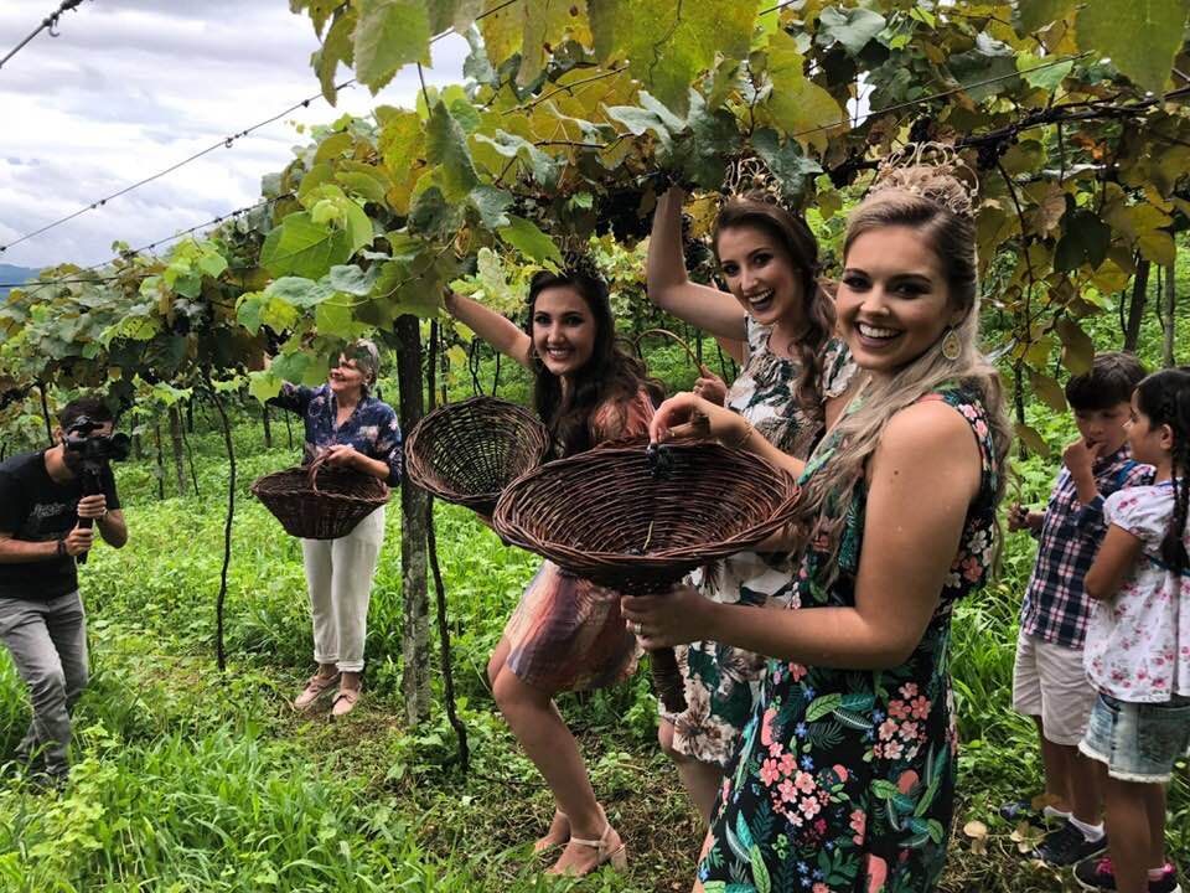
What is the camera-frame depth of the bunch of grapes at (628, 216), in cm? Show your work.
Opposite edges: (595, 216), (653, 216)
True span across the line of sight ≈ 16.1 cm
Apparent span = 653 - 595 = 58 px
Focal length ≈ 890 px
Distance from the camera = focal length × true span / apparent span = 890 × 16.1 / 58 = 247.1 cm
